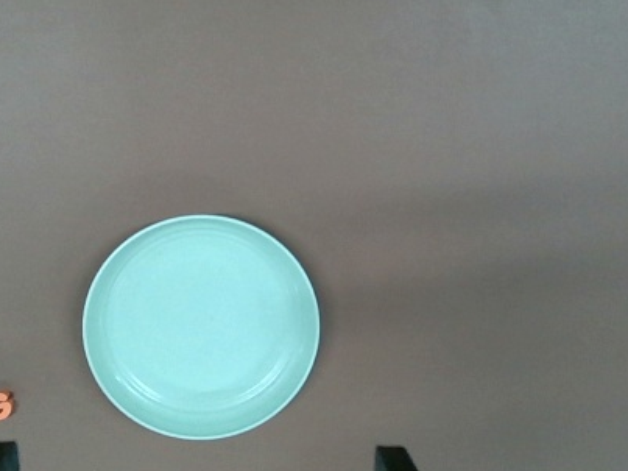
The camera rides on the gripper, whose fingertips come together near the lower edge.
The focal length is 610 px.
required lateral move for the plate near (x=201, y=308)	left
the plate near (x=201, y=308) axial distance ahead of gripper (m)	0.36
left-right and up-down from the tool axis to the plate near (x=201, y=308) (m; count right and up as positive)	-0.02, -0.04
